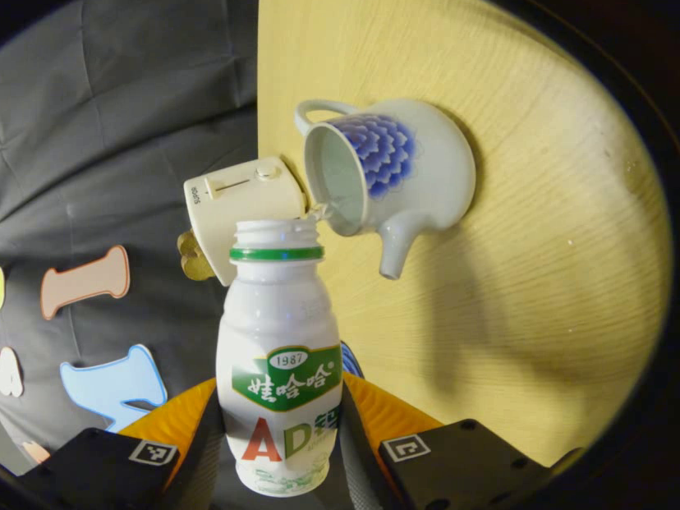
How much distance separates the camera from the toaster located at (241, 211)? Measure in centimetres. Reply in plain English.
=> The camera is separated from the toaster located at (241, 211) by 25.7 cm.
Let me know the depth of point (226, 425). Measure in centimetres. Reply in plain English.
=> From the lens, point (226, 425) is about 8.7 cm away.
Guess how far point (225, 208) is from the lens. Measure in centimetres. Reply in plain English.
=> The distance between the lens and point (225, 208) is 25.1 cm.
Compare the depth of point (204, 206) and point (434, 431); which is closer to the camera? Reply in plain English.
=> Of point (204, 206) and point (434, 431), the lower depth value goes to point (434, 431).
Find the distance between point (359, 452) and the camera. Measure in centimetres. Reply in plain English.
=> The picture puts point (359, 452) at a depth of 6.8 cm.
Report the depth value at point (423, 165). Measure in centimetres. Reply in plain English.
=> The estimated depth of point (423, 165) from the camera is 9.5 cm.
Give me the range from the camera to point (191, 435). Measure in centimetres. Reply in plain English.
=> Point (191, 435) sits 6.3 cm from the camera.
